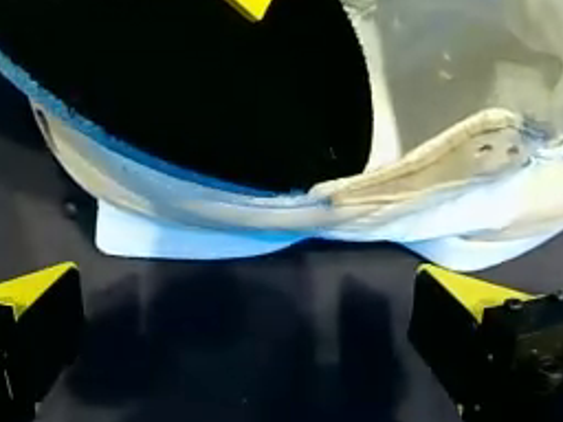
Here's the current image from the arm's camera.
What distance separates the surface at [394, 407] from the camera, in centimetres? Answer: The surface at [394, 407] sits about 18.7 cm away.
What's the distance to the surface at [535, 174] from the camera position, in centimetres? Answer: The depth is 15.8 cm.
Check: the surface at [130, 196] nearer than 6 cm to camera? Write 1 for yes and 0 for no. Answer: 0
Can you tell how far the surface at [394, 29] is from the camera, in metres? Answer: 0.167 m from the camera.
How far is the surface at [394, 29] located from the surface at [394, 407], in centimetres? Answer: Close to 15.8 cm.
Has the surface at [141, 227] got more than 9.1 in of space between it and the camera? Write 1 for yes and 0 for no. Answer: 0
